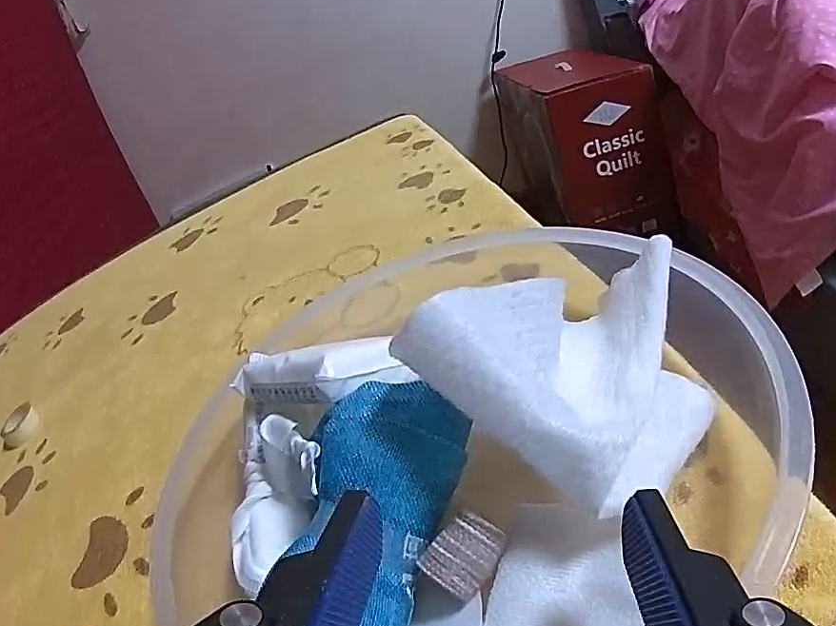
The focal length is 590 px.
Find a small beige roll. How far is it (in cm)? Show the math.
Position in the image: (467, 553)
Endpoints: (433, 539), (492, 576)
Size in pixels = sqrt((492 - 433)^2 + (576 - 539)^2) = 70 px
Real size: about 1.9 cm
Depth = focal length * real size / size in pixels = 590 * 1.9 / 70 = 16.0 cm
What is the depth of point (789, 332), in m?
1.050
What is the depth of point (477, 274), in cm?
29.4
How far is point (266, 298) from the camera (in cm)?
36.5
